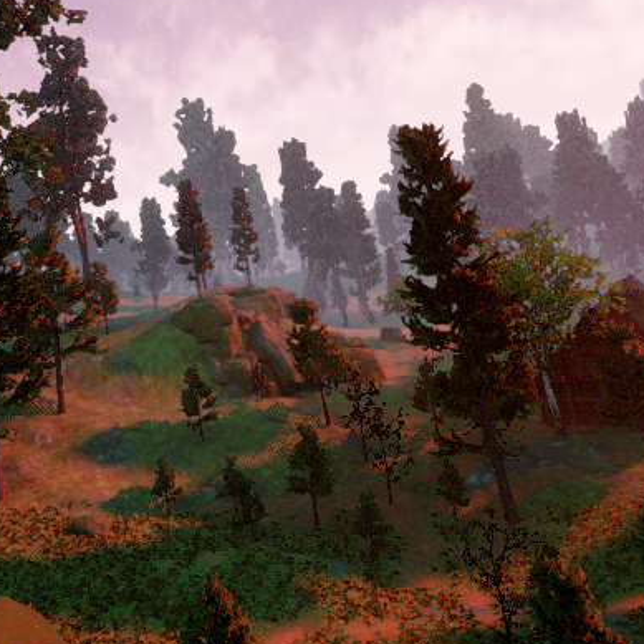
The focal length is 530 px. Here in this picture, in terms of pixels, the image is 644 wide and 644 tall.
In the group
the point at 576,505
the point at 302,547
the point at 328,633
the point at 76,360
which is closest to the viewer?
the point at 328,633

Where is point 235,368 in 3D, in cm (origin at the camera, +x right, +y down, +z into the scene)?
(-962, 470, 5755)

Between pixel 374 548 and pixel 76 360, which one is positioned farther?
pixel 76 360

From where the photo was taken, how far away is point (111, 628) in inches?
916

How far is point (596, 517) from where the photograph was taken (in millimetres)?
34680

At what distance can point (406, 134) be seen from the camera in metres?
32.8

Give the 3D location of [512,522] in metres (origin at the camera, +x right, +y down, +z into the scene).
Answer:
(10.82, 11.47, 35.81)

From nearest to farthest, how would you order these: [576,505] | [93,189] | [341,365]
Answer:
[576,505] → [341,365] → [93,189]

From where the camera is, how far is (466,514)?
1484 inches

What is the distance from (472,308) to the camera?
114 feet

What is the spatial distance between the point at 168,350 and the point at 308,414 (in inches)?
693

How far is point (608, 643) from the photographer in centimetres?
1694

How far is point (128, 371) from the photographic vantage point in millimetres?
55743

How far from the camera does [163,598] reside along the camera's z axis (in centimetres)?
2637

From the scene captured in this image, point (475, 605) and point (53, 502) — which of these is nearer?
point (475, 605)

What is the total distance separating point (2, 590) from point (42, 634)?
25.7 feet

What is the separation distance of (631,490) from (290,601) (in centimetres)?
2172

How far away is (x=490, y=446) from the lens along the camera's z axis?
35.5m

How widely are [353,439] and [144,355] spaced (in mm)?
24584

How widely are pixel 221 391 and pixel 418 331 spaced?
95.1 ft

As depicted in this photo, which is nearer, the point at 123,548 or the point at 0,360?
the point at 123,548

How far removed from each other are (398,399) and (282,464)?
18.9 meters

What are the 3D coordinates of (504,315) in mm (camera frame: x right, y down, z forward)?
(10094, -679, 32614)
